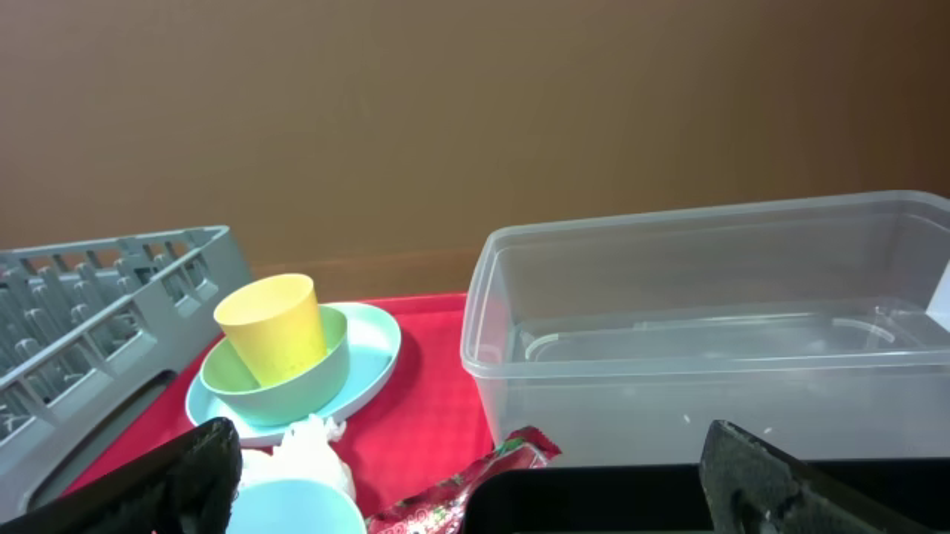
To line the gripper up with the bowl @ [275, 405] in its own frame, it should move 14.2 cm to the left and 16.4 cm down.
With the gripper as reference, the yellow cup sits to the left.
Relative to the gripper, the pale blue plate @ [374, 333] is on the left.
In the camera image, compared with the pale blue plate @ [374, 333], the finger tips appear lower.
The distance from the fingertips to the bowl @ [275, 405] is 29.4 cm.
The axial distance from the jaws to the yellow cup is 23.8 cm.
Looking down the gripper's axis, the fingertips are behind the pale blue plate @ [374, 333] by 30.0 cm.
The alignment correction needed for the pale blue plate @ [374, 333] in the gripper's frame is 8.9 cm to the left and 16.6 cm down.
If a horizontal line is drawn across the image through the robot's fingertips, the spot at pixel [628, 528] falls below it.
